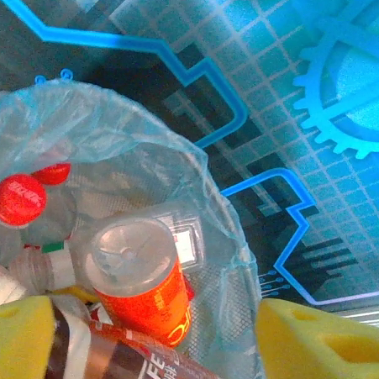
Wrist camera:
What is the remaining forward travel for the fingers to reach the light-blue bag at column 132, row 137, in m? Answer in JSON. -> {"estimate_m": 0.174}
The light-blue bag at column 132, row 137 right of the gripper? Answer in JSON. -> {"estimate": false}
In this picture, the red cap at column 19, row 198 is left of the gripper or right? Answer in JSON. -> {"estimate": "left"}
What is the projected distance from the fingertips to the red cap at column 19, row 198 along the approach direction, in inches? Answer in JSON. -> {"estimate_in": 4.0}
